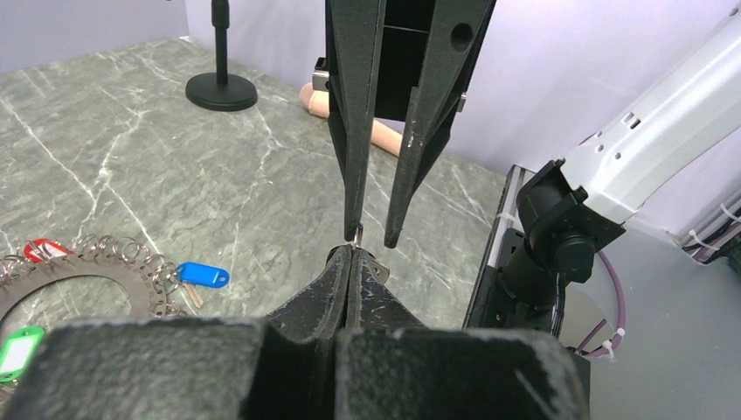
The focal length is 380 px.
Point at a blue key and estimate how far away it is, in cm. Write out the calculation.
Position in the image: (199, 275)
Opposite edges: (178, 270), (228, 280)
Apparent size = √((228 - 178)² + (280 - 270)²) = 51 px
Physical size ≈ 4.7 cm
Depth = focal length × physical size / apparent size = 380 × 4.7 / 51 = 35.0 cm
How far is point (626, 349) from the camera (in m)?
0.401
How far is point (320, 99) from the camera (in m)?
0.604
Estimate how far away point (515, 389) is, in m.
0.030
